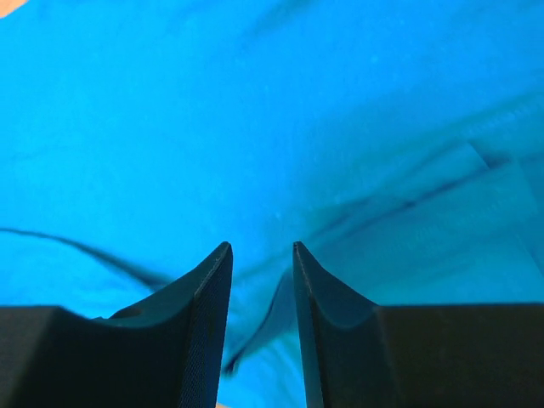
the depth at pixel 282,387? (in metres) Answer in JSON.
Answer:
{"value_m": 0.223}
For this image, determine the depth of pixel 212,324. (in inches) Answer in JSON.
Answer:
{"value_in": 4.1}
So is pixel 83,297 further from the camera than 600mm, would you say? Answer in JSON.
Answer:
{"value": false}
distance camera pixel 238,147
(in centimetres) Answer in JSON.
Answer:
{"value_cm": 19.9}
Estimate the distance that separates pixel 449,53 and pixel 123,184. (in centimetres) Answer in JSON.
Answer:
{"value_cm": 22.4}
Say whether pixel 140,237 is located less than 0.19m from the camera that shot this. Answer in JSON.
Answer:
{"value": false}
